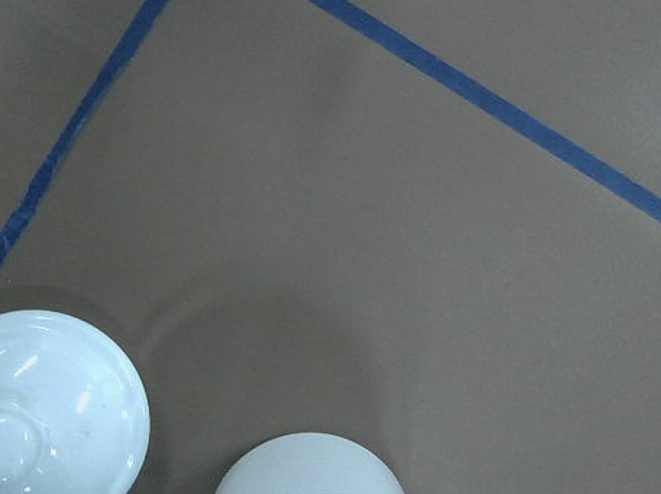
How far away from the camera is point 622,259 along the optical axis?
1.083ft

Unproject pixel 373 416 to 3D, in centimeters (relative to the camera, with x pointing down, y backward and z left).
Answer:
(8.2, -32.5, -2.1)

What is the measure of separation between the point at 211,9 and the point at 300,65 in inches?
1.94

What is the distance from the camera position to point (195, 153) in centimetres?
31.7

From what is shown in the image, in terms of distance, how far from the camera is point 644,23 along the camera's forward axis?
0.328m

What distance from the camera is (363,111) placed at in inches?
12.64

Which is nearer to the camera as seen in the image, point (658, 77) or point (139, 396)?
point (139, 396)

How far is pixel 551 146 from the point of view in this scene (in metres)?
0.326

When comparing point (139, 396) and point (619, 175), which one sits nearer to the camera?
point (139, 396)

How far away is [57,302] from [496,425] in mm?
219

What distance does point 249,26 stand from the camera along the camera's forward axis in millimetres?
317

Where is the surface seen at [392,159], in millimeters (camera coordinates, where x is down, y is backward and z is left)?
(-42, -322, -29)

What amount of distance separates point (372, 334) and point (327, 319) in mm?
23

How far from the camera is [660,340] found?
0.332 m

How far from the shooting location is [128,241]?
0.316 meters

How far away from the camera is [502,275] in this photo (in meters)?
0.327

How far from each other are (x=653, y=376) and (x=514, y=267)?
0.085 meters

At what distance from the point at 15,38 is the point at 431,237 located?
0.219m

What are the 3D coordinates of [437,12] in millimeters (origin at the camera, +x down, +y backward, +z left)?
(-111, -322, -50)

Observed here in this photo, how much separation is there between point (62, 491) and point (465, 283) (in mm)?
208
